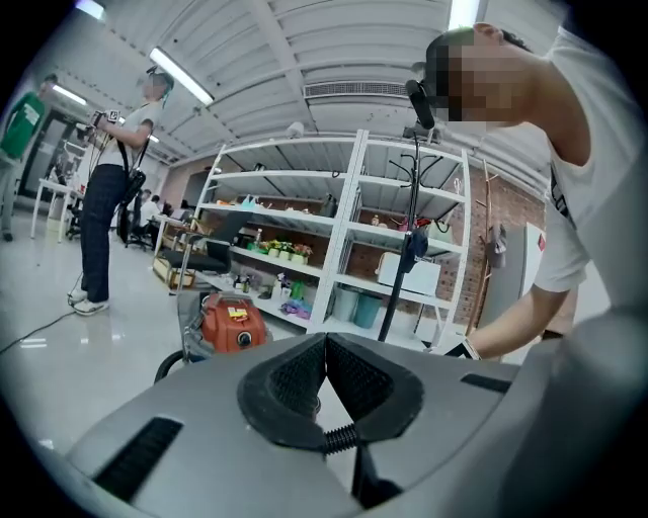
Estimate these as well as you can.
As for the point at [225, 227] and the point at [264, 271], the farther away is the point at [264, 271].
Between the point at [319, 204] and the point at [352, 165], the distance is 0.81 m.
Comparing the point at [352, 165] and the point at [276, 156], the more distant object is the point at [276, 156].
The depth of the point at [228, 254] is 1.21 m.
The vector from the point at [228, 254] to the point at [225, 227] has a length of 0.34 m.
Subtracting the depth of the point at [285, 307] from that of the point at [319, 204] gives 0.66 m.
